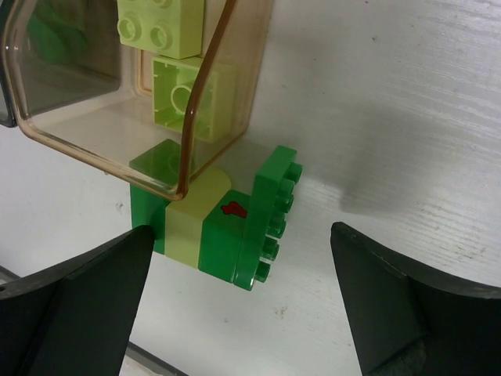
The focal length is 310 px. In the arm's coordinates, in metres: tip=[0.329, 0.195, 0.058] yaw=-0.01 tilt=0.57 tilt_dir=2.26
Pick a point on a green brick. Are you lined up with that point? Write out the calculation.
Green brick: pixel (223, 226)
Spot straight below the gripper: (241, 230)
Gap right in the image ≈ -0.002 m
Gap up in the image ≈ 0.010 m
Image right, in the arm's axes = (cos(yaw), sin(yaw)) = (cos(-0.01), sin(-0.01)) = (1.000, -0.010)
Image up, in the arm's axes = (-sin(yaw), cos(yaw)) = (0.010, 1.000)
Move = gap right · image right + gap up · image up = -0.002 · (1.000, -0.010) + 0.010 · (0.010, 1.000) = (-0.002, 0.010) m
New position = tip + move = (0.329, 0.195) + (-0.002, 0.010) = (0.327, 0.205) m
Length of the move = √((-0.002)² + 0.010²) = 0.010 m
Lined up (within 0.02 m)? 0.010 < 0.02, so yes
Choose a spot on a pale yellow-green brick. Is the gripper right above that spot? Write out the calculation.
Pale yellow-green brick: pixel (186, 215)
Spot straight below the gripper: (241, 230)
Gap right in the image ≈ -0.018 m
Gap up in the image ≈ 0.014 m
Image right, in the arm's axes = (cos(yaw), sin(yaw)) = (cos(-0.01), sin(-0.01)) = (1.000, -0.010)
Image up, in the arm's axes = (-sin(yaw), cos(yaw)) = (0.010, 1.000)
Move = gap right · image right + gap up · image up = -0.018 · (1.000, -0.010) + 0.014 · (0.010, 1.000) = (-0.018, 0.014) m
New position = tip + move = (0.329, 0.195) + (-0.018, 0.014) = (0.311, 0.209) m
Length of the move = √((-0.018)² + 0.014²) = 0.023 m
Lined up (within 0.02 m)? 0.023 ≥ 0.02, so no
